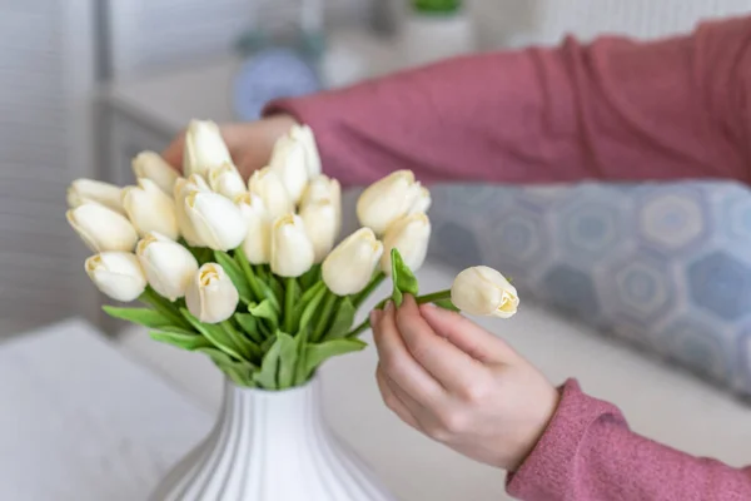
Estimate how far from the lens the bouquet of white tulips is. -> 115.0 cm
